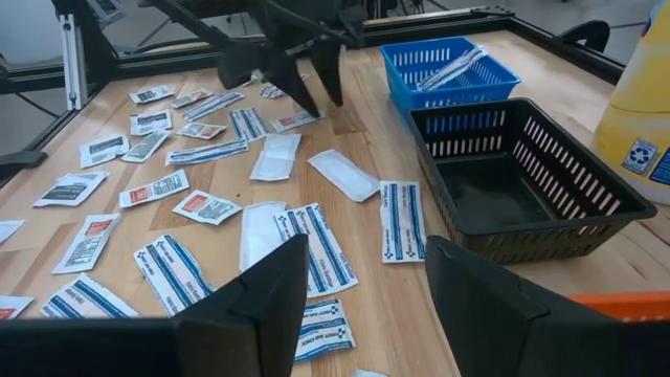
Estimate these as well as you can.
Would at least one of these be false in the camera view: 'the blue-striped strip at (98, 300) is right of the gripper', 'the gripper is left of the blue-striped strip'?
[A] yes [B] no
A
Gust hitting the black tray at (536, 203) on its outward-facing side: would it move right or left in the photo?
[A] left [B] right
A
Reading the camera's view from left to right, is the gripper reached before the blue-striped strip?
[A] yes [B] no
B
